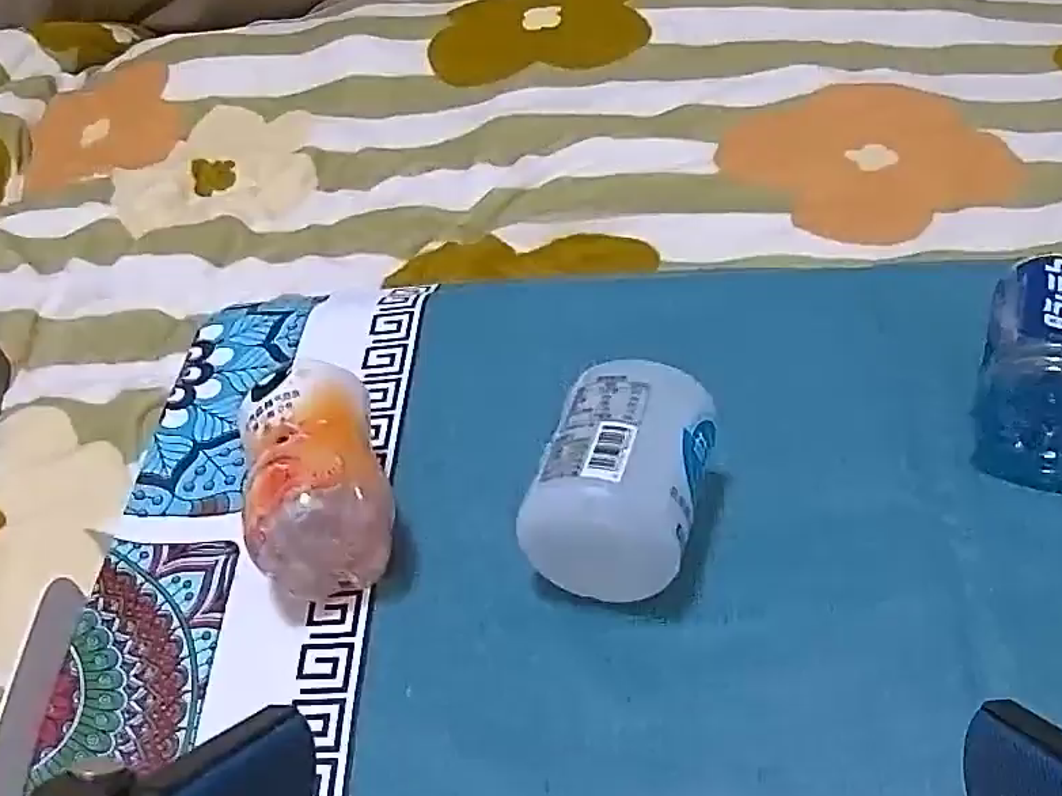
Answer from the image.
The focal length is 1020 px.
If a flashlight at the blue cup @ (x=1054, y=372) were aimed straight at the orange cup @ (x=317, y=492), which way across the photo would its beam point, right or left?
left
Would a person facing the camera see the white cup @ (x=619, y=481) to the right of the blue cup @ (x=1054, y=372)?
yes
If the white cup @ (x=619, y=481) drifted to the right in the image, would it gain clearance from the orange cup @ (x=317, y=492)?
yes
